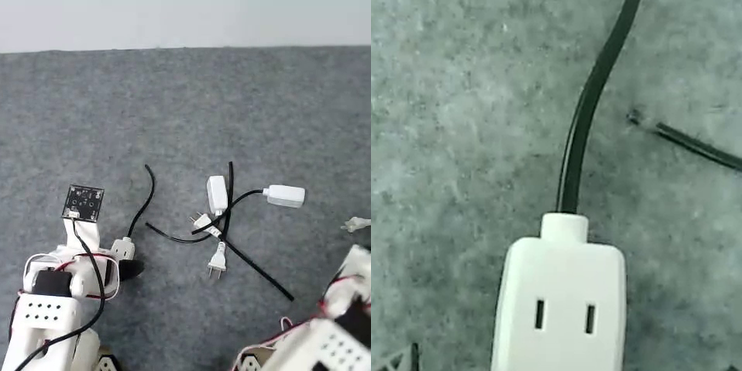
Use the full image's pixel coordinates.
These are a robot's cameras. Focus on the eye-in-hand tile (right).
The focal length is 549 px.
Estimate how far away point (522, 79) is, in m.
0.152
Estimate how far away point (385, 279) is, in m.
0.149
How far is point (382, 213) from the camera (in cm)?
15.0
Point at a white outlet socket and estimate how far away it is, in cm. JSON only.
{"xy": [558, 344], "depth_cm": 12.2}
